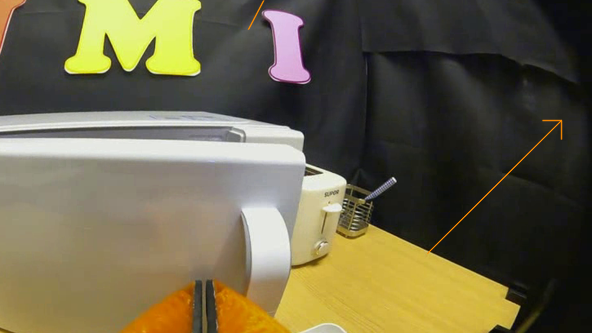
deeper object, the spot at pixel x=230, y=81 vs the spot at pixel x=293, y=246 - The spot at pixel x=230, y=81.
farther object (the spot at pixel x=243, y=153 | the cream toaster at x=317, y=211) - The cream toaster at x=317, y=211.
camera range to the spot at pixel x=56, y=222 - 83 millimetres.
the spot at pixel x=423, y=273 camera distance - 413 millimetres.
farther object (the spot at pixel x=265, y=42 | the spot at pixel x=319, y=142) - The spot at pixel x=319, y=142.
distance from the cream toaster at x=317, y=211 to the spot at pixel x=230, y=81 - 478 millimetres.
